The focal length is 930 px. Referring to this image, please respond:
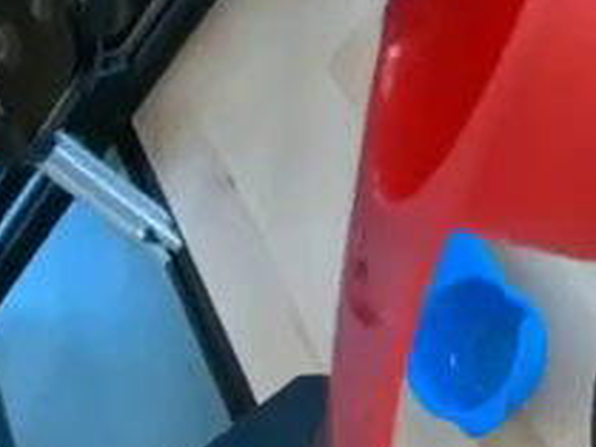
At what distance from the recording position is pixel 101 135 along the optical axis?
0.637 meters

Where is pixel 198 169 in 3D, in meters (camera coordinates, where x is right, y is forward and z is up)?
(-0.060, 0.575, 0.033)

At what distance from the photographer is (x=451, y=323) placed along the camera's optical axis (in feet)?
1.272

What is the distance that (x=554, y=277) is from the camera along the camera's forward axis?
383mm

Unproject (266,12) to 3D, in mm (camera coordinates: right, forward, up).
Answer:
(-17, 551, 124)

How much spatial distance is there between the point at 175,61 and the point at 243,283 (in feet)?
0.556

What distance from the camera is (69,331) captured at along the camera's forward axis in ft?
7.113

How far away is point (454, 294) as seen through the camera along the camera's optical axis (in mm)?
386

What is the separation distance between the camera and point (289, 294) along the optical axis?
0.498 metres

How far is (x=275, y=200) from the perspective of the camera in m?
0.518

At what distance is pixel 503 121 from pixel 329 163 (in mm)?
380

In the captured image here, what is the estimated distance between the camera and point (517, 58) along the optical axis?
0.352ft

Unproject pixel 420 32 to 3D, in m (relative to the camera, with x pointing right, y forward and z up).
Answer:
(0.024, 0.175, 0.036)

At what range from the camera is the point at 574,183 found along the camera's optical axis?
0.395 ft

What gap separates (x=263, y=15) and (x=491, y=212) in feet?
1.461
